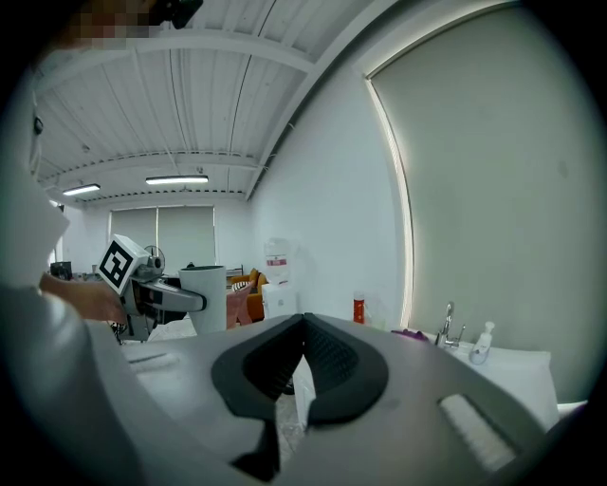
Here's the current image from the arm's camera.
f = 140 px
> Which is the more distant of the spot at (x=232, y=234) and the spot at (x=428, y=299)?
the spot at (x=232, y=234)
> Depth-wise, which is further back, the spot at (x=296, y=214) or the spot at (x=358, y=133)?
the spot at (x=296, y=214)
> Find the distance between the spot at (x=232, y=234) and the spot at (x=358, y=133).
about 418.5 cm
